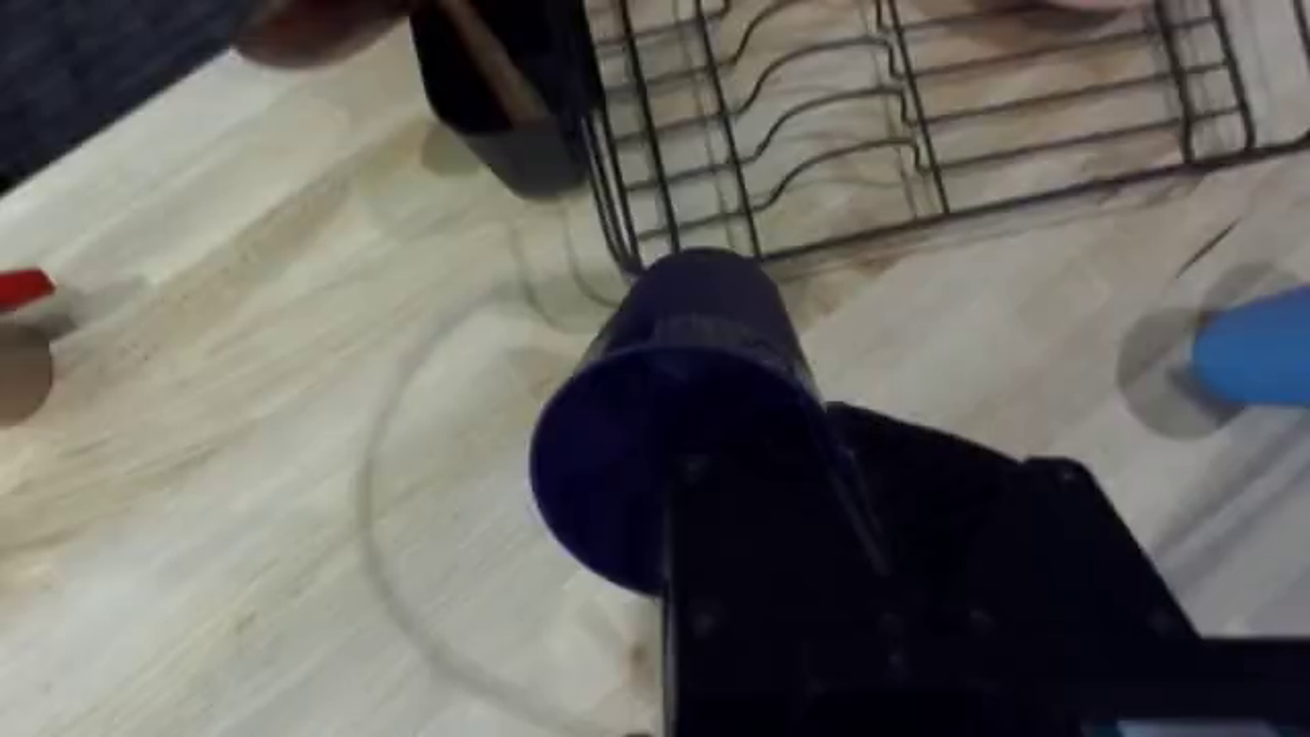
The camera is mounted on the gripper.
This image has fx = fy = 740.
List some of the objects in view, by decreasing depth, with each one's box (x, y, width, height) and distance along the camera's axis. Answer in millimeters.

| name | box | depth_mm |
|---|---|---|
| black wire dish rack | [581, 0, 729, 274] | 427 |
| blue object | [1193, 287, 117, 118] | 387 |
| wooden utensil | [436, 0, 113, 127] | 332 |

